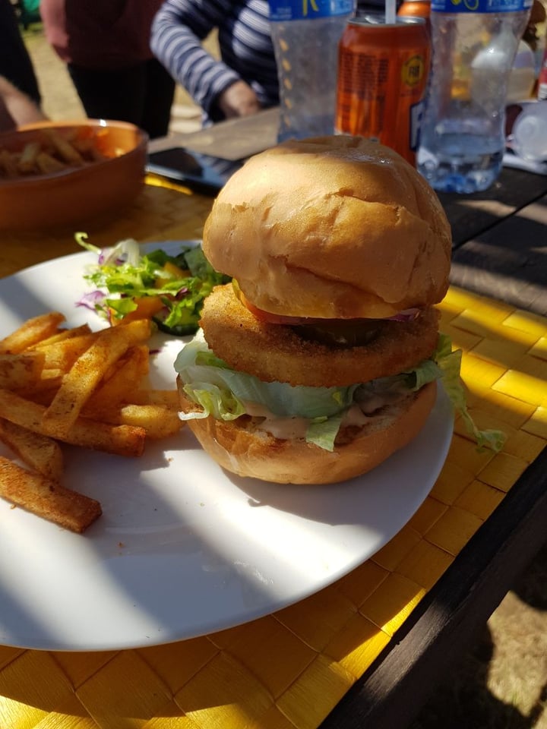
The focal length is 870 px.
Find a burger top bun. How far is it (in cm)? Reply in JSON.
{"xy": [330, 231], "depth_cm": 34.5}
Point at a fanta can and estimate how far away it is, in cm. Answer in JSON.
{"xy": [384, 80], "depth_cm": 57.0}
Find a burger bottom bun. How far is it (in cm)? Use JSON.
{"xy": [305, 456], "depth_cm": 36.7}
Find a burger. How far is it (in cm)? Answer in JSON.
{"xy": [317, 312], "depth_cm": 35.9}
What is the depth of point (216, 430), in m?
0.385
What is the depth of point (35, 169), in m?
0.581
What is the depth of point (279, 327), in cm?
38.8
